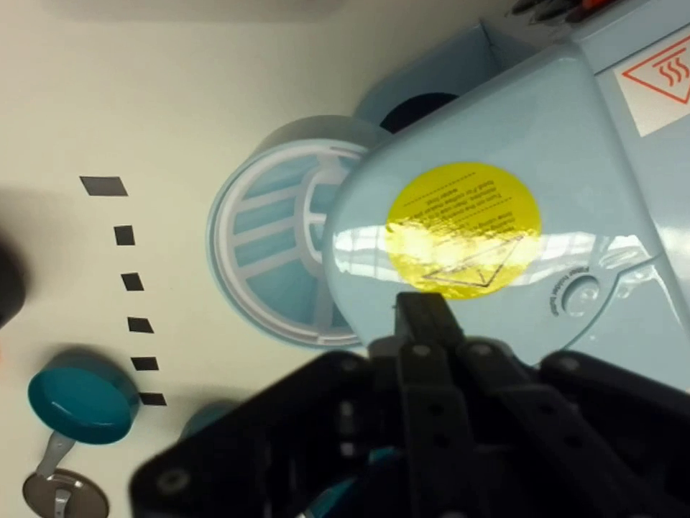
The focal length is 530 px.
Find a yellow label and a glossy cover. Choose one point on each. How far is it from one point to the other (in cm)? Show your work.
Yellow label: at (466, 229), depth: about 22.3 cm
Glossy cover: at (576, 209), depth: about 21.4 cm
Gap across the image: about 4.2 cm
Depth gap = 22.3 - 21.4 = 0.9 cm
Total distance = sqrt(gap across the image^2 + depth gap^2) = sqrt(4.2^2 + 0.9^2) = 4.3 cm
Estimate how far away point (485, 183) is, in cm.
21.3
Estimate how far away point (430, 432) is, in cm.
9.2
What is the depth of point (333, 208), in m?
0.233
